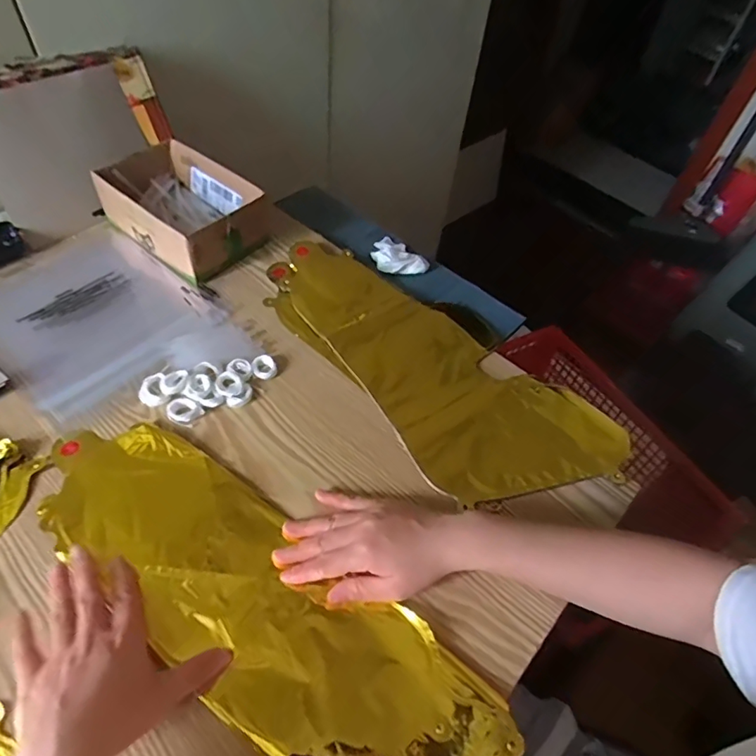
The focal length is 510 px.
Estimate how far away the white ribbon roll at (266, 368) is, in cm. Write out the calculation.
Opposite edges: (251, 367), (278, 367)
True size: about 2.8 cm
Size in pixels = 278 - 251 = 27 px
Depth = focal length * true size / size in pixels = 510 * 2.8 / 27 = 52.9 cm
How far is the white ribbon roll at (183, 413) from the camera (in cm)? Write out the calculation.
Opposite edges: (165, 411), (205, 411)
True size: about 3.8 cm
Size in pixels = 205 - 165 = 40 px
Depth = focal length * true size / size in pixels = 510 * 3.8 / 40 = 48.5 cm
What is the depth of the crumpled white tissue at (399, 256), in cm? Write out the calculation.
Opposite edges: (373, 244), (428, 269)
True size: about 8.1 cm
Size in pixels = sqrt((428 - 373)^2 + (269 - 244)^2) = 60 px
Depth = focal length * true size / size in pixels = 510 * 8.1 / 60 = 68.8 cm
